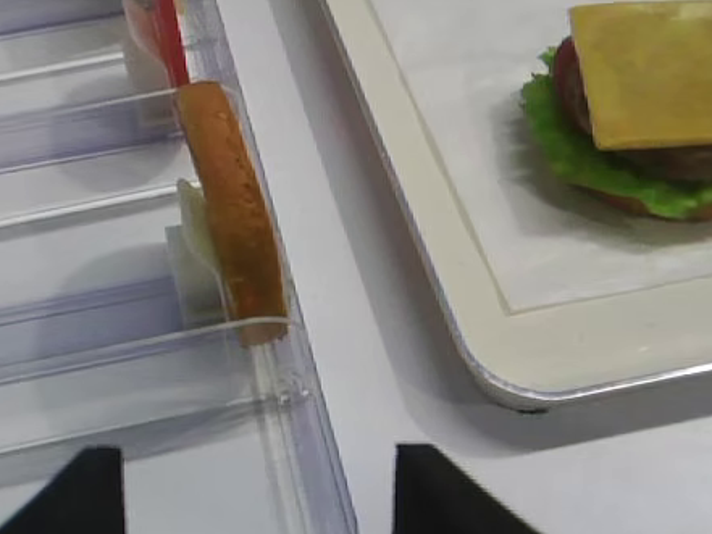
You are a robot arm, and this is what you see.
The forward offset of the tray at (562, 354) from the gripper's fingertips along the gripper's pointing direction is 0.184 m.
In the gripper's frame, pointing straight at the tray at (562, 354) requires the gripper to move down.
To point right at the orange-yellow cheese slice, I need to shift 0.177 m to the right and 0.044 m up.
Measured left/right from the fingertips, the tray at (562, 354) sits 0.123 m to the right.
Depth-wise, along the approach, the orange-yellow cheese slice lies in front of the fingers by 0.243 m.
